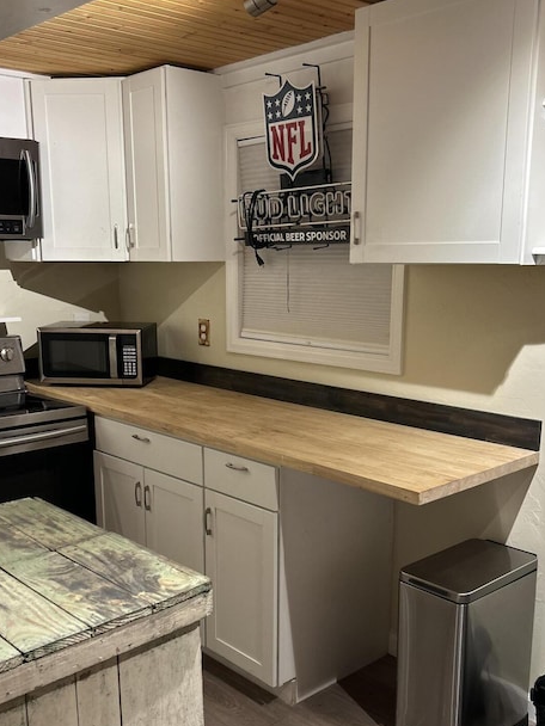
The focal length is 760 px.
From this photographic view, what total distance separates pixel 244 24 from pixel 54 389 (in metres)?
1.74

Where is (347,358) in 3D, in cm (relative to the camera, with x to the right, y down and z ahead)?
(29, -1, 296)

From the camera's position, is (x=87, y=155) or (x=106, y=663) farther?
(x=87, y=155)

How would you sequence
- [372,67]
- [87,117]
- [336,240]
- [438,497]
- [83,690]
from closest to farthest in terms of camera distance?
[83,690] < [438,497] < [372,67] < [336,240] < [87,117]

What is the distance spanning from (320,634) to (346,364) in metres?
1.01

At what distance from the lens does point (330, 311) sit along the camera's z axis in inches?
120

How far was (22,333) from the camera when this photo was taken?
3.73m

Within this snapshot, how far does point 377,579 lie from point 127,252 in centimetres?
182

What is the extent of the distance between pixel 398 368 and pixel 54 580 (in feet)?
5.23

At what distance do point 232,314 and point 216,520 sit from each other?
108 cm

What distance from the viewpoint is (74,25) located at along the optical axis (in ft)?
8.71

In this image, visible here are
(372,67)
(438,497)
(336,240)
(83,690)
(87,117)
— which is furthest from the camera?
(87,117)

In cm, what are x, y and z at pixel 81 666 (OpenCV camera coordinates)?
(-34, 54, 133)

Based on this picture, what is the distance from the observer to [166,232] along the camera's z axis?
128 inches

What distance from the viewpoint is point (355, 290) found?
2.95 m

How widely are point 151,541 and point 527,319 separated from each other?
1.65 m

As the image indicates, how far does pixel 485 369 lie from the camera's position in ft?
8.34

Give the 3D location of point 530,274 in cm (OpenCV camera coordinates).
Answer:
(80, -28, 240)

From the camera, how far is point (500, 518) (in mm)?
2554

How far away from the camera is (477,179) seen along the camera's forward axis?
217cm

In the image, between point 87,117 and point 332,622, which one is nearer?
point 332,622

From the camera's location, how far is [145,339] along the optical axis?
3.56 m

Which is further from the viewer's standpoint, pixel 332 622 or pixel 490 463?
pixel 332 622
